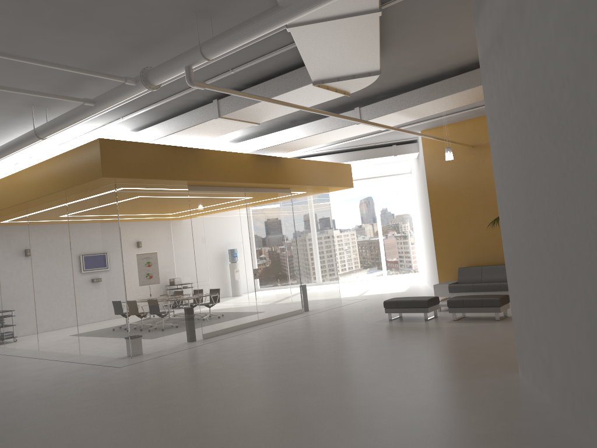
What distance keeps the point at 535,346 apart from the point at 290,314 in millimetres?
8500

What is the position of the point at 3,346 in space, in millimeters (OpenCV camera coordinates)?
(-7515, 3109, 13158)

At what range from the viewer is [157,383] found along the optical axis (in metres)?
7.36

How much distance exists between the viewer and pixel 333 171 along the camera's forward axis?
47.5 feet

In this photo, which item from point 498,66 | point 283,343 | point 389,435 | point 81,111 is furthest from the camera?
point 283,343

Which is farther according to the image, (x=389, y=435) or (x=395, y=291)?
(x=395, y=291)

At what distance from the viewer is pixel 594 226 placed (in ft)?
11.0

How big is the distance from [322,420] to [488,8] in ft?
14.8

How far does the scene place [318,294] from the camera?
1410cm

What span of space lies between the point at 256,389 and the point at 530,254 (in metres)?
3.61

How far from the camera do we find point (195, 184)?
1095cm

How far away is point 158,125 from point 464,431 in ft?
26.1

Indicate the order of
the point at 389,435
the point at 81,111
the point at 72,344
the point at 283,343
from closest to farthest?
the point at 389,435, the point at 81,111, the point at 283,343, the point at 72,344

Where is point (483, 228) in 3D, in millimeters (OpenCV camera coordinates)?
(4677, 111, 13104)

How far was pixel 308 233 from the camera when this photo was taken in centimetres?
1409

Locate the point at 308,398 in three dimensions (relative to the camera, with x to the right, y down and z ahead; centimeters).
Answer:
(11, 197, 584)

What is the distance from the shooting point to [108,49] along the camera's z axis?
6669 mm

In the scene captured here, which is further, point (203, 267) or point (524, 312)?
point (203, 267)

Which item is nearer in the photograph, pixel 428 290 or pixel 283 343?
pixel 283 343

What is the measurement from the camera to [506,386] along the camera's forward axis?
216 inches

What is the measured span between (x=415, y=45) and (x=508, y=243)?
3.53 metres

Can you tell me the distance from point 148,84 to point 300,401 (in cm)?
430

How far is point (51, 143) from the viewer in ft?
36.4
